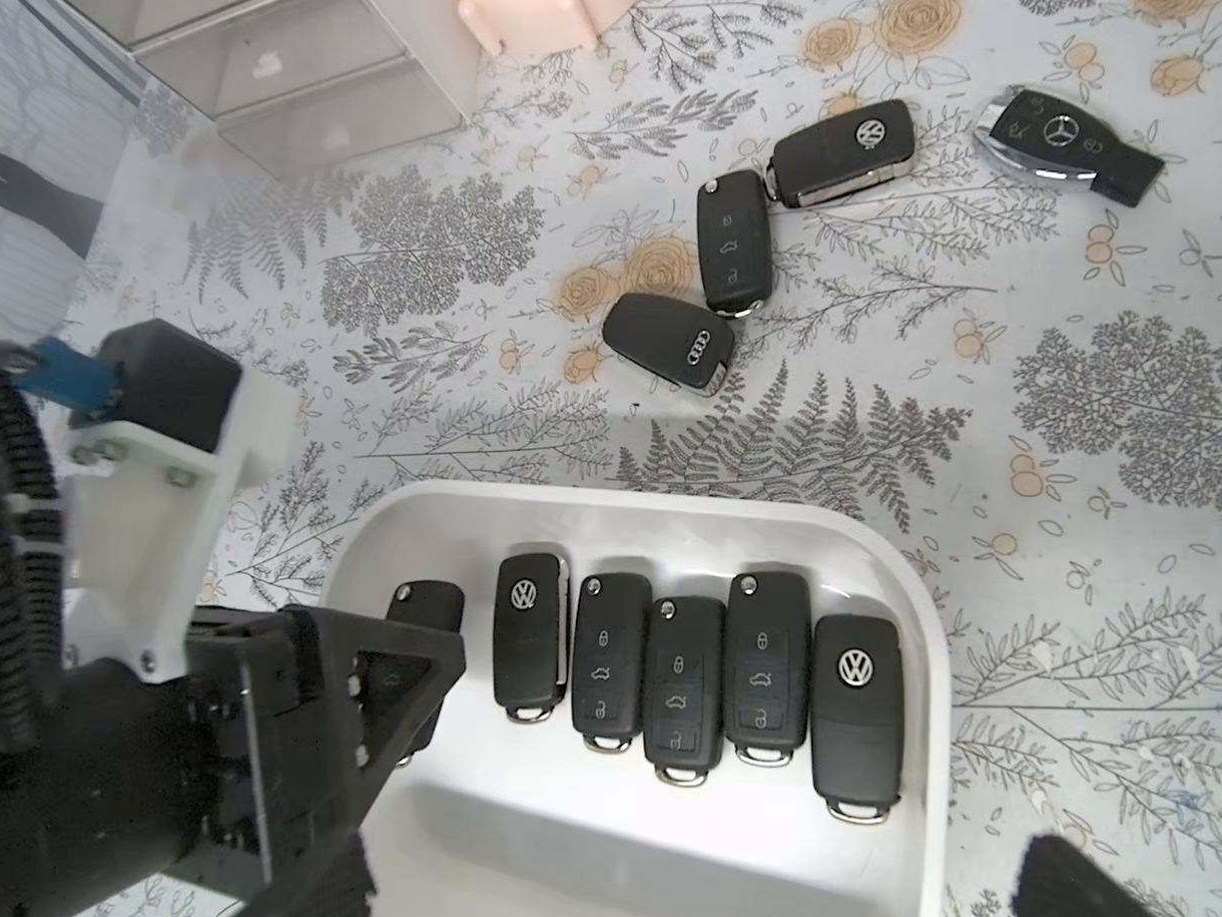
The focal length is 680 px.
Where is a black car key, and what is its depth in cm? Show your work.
Location: (856, 645)
Edge pixels: (811, 719), (903, 719)
Size in the image = 903 - 811 = 92 px
Actual size: about 3.3 cm
Depth = focal length * actual size / size in the image = 680 * 3.3 / 92 = 24.4 cm
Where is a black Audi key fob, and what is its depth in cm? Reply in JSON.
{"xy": [616, 595], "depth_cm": 29.1}
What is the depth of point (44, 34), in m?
0.530
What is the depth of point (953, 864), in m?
0.244
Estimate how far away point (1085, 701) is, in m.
0.243
